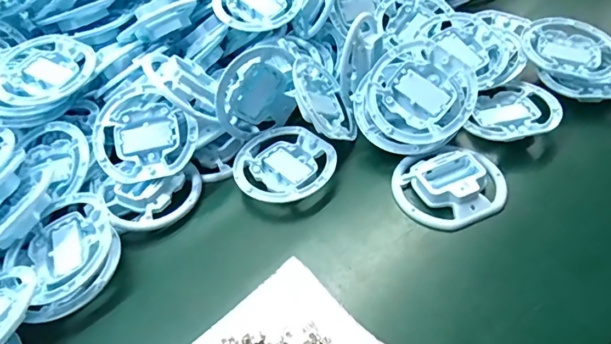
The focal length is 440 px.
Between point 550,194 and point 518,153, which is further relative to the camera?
point 518,153

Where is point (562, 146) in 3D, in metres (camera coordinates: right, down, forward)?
(0.271, -0.026, 0.463)

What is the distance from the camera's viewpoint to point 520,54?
507 mm

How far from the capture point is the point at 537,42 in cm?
51.9

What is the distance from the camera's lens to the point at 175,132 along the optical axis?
457 millimetres

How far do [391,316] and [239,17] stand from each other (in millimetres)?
382

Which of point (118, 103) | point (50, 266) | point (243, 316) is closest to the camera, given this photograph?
point (243, 316)

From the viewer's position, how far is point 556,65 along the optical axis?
1.607ft

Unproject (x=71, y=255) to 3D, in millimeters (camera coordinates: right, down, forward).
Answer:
(-214, 76, 401)

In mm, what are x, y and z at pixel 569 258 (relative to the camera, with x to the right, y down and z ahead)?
(221, 72, 368)

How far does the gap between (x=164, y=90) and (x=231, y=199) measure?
0.421 feet

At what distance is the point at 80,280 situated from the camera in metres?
0.373

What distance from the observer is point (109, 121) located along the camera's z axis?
0.461m

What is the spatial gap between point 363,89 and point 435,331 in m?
0.249

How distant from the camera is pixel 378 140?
18.08 inches

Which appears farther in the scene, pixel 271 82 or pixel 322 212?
pixel 271 82

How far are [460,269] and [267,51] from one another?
0.280 meters

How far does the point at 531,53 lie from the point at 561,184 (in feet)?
0.532

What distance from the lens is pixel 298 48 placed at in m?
0.546

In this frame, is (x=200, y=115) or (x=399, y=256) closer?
(x=399, y=256)

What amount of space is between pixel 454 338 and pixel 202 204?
274mm

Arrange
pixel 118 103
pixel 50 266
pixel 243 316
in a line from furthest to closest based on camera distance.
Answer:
pixel 118 103, pixel 50 266, pixel 243 316

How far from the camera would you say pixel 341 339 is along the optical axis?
1.082 feet
